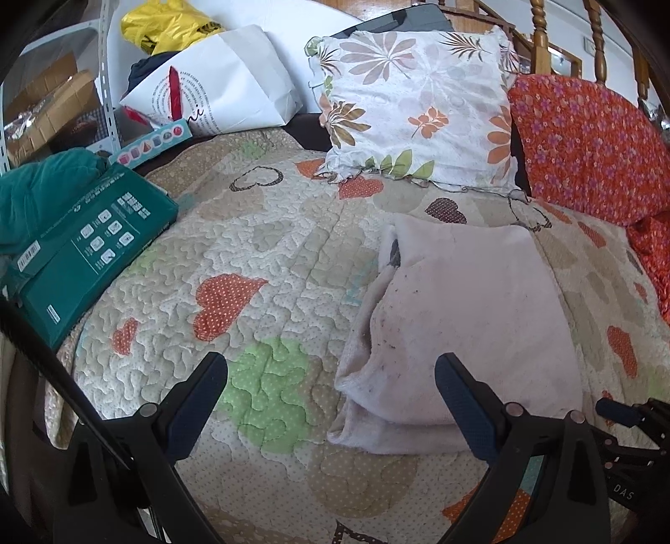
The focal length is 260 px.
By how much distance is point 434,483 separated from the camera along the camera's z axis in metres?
0.130

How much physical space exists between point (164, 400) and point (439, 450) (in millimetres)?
179

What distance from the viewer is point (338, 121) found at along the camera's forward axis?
458 mm

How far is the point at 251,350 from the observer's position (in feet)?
0.691

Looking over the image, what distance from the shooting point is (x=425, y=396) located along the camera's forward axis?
14.8 cm

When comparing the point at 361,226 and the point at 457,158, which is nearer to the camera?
the point at 361,226

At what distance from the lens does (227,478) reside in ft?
0.448

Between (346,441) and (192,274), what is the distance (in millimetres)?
252

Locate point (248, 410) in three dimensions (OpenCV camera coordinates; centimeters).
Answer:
(-6.4, 10.0, 17.4)

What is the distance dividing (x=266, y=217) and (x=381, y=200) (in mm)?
189

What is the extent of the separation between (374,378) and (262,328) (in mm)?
119

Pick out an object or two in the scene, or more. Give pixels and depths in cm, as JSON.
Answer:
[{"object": "folded pale garment", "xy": [469, 318], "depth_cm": 18.7}]

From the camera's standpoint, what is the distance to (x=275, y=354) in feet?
0.694

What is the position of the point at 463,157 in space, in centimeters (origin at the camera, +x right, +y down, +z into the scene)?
(25.2, -23.4, 40.1)

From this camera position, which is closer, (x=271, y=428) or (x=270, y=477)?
(x=270, y=477)

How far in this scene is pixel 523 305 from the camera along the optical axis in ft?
0.624

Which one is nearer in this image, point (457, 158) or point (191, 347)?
point (191, 347)

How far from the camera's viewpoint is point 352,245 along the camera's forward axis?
33.0cm
